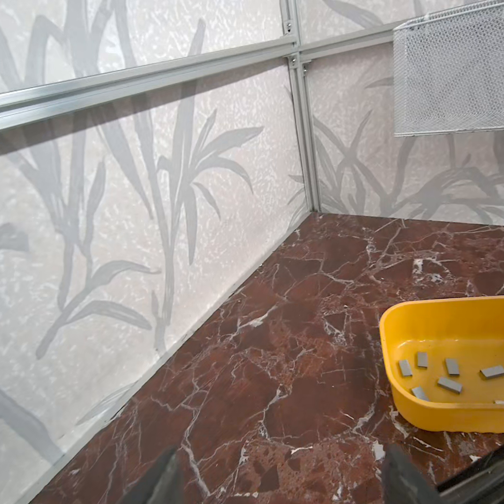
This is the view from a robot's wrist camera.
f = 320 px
To bring the staples to the middle of the view, should the image content be dragged right or left? Format: JSON
Answer: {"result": "left"}
After a left-right mirror of this image, would the yellow tub at pixel (468, 311) sit in the right or left half? Format: JSON
Answer: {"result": "left"}
